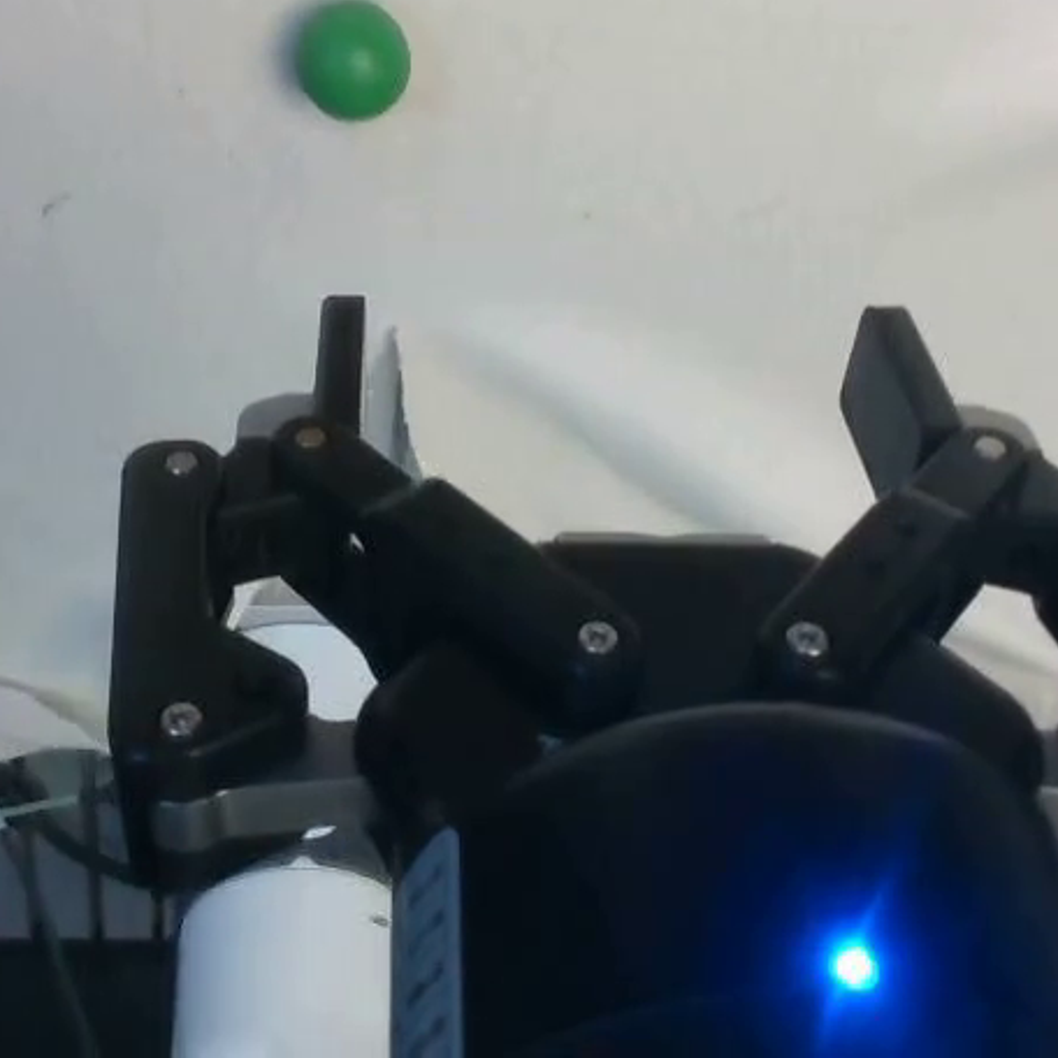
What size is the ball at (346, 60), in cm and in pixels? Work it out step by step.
Real size ≈ 4.2 cm
Opposite edges: (295, 60), (409, 60)
Size in the image = 409 − 295 = 114 px
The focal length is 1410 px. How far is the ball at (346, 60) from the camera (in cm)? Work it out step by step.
Depth = focal length × real size ÷ size in the image = 1410 × 4.2 ÷ 114 = 51.9 cm
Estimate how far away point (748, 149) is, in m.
0.59
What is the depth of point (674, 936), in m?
0.10
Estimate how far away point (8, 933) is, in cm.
95.0
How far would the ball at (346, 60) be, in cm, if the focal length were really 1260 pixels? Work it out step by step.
Depth = focal length × real size ÷ size in the image = 1260 × 4.2 ÷ 114 = 46.4 cm
